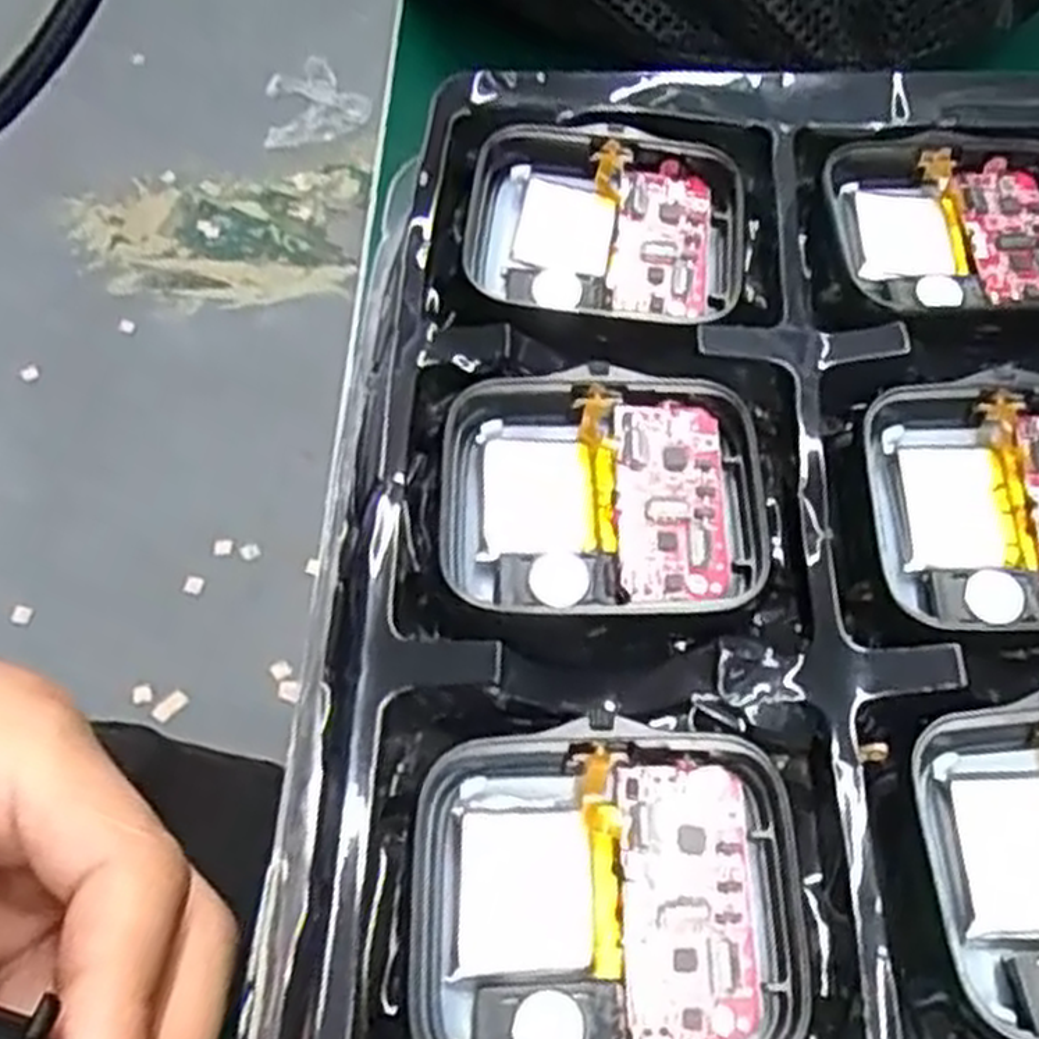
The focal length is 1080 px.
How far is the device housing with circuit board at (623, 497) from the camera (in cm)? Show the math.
Edge pixels: (438, 497), (764, 497)
True size ~ 4.4 cm
Apparent size = 764 - 438 = 326 px
Depth = focal length * true size / apparent size = 1080 * 4.4 / 326 = 14.6 cm
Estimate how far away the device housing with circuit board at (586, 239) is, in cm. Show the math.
Edge pixels: (464, 226), (743, 226)
True size ~ 4.5 cm
Apparent size = 743 - 464 = 279 px
Depth = focal length * true size / apparent size = 1080 * 4.5 / 279 = 17.4 cm
